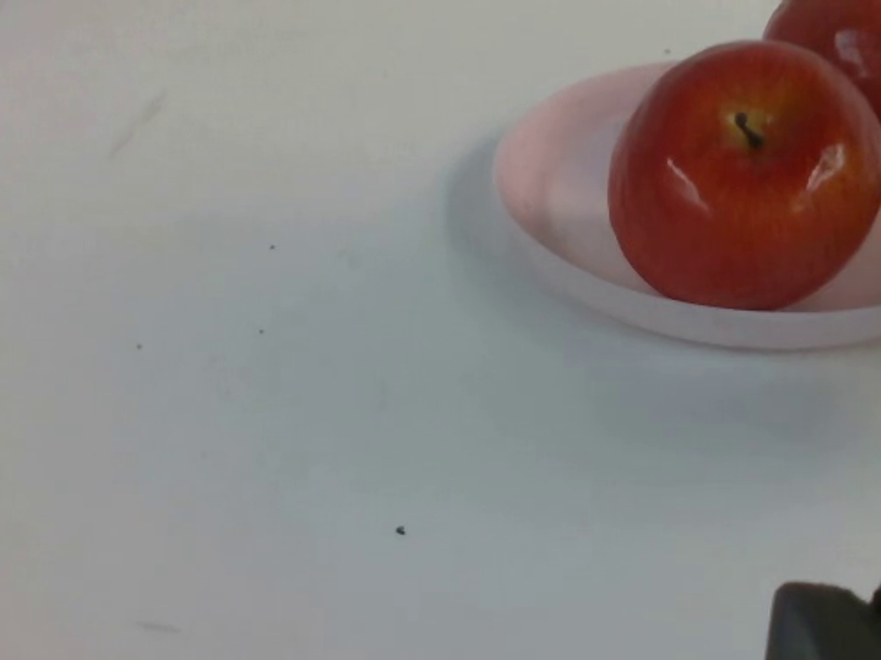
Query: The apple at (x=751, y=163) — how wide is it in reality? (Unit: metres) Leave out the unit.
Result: 0.076
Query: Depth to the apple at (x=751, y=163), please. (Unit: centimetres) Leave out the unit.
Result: 30.2
